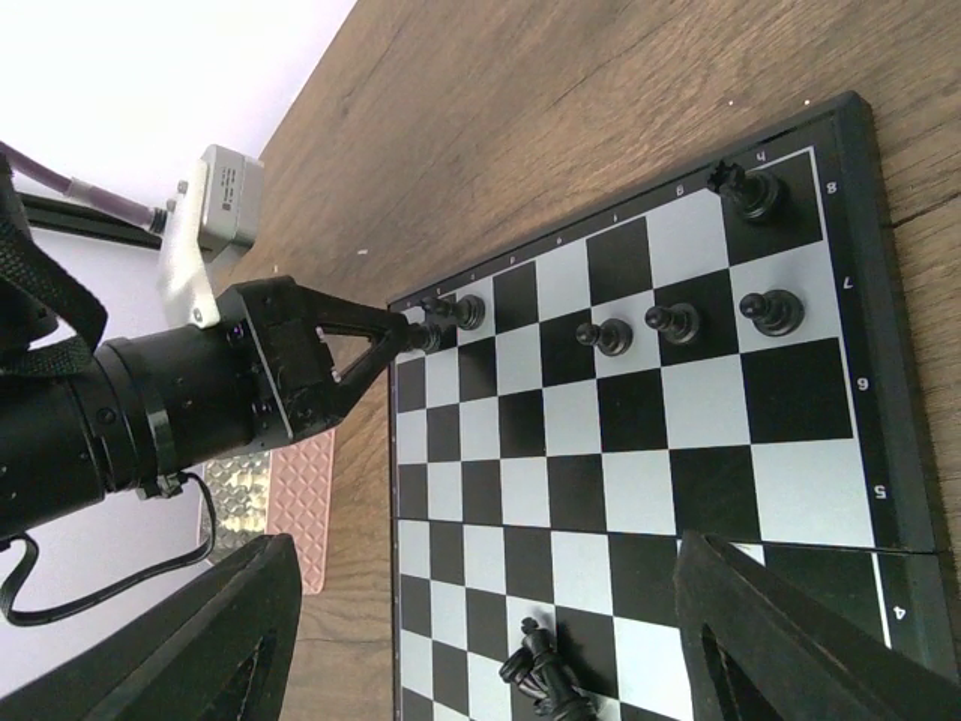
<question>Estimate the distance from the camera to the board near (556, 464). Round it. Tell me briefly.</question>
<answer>Around 10 inches.</answer>
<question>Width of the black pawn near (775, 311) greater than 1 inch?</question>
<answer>no</answer>
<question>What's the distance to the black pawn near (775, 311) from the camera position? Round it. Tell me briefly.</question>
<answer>About 7 inches.</answer>
